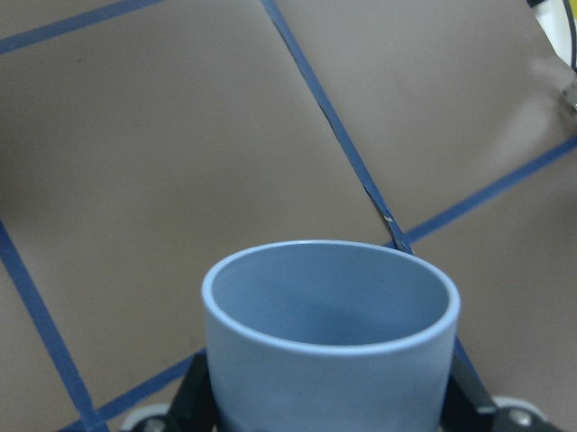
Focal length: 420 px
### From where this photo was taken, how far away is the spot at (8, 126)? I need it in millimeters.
268 millimeters

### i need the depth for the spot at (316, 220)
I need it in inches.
12.1 inches

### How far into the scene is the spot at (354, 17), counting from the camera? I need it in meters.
0.344 meters

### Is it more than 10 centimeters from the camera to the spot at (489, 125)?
Yes

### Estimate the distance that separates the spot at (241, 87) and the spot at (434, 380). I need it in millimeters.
252 millimeters

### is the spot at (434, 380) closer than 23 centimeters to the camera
Yes

